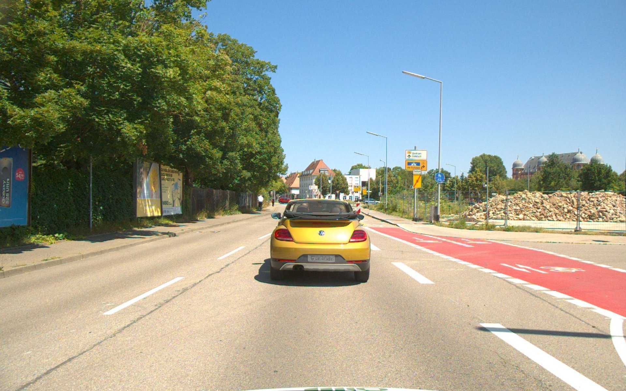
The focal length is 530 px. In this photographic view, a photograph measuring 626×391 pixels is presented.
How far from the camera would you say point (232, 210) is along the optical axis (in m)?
42.8

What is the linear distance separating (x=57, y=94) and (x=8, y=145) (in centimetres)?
317

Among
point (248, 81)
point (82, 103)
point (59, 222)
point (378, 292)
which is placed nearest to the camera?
point (378, 292)

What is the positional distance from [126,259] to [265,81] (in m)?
36.4

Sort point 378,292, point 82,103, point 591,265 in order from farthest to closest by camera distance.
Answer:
1. point 82,103
2. point 591,265
3. point 378,292

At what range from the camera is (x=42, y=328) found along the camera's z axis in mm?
6308

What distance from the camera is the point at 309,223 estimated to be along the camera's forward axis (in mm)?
8497

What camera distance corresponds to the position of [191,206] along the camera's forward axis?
108 ft

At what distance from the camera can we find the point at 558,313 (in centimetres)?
728

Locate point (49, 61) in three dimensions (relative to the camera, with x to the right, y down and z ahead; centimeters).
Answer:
(-762, -354, 1493)

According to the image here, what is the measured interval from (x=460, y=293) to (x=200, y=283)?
4.57 metres

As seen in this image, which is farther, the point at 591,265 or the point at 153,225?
the point at 153,225

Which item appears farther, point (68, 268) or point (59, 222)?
point (59, 222)

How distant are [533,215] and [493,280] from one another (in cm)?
3413

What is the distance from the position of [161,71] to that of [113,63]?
4.51 feet

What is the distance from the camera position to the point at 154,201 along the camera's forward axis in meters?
26.1

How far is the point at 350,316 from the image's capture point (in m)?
7.14

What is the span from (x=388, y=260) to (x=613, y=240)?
43.1ft

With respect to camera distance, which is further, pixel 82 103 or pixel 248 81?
pixel 248 81

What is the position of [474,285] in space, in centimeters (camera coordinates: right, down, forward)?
(287, 163, 968)

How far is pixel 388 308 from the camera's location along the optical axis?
749cm

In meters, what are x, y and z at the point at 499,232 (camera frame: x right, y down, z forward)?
(9.22, 1.94, 26.66)

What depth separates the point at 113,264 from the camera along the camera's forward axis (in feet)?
41.4
